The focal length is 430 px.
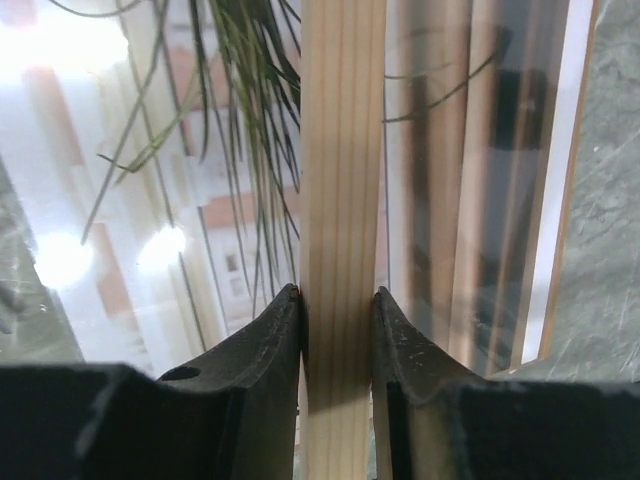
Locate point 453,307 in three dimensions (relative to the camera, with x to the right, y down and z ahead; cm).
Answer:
(9.2, 4.6, 29.0)

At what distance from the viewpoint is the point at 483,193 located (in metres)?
0.260

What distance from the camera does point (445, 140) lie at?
0.238 meters

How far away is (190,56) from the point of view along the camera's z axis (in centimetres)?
19.1

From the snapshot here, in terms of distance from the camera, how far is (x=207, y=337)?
9.64 inches

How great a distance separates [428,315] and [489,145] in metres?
0.117

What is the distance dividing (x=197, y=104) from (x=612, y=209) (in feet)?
0.972

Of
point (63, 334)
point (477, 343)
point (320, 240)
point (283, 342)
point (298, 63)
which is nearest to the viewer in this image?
point (283, 342)

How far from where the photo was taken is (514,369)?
33.8 cm

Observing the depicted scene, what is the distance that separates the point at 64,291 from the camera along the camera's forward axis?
21.5 cm

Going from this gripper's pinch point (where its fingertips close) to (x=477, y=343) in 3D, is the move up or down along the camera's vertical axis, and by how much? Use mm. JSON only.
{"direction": "down", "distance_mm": 59}

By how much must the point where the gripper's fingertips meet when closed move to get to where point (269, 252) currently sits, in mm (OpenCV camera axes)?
(-34, -12, 86)

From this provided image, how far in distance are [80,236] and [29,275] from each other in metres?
0.029

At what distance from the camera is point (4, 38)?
173 millimetres

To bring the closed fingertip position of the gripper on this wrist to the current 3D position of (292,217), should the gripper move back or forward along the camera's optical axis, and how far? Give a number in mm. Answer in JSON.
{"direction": "forward", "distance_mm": 82}

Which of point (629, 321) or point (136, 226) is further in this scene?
point (629, 321)

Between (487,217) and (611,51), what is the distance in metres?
0.128

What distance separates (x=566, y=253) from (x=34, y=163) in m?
0.327

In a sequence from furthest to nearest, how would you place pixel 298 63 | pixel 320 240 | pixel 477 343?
pixel 477 343, pixel 298 63, pixel 320 240

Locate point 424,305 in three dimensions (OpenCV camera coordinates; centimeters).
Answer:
(6.9, 4.3, 28.1)

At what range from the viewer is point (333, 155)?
0.375 feet

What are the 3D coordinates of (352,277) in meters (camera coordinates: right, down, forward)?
(0.010, 0.011, 0.125)

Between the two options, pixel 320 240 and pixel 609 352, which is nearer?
pixel 320 240

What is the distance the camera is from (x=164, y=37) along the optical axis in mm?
186

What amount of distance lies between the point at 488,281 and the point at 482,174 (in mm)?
80

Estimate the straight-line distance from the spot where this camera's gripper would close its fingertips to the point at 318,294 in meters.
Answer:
0.026

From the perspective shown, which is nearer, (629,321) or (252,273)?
(252,273)
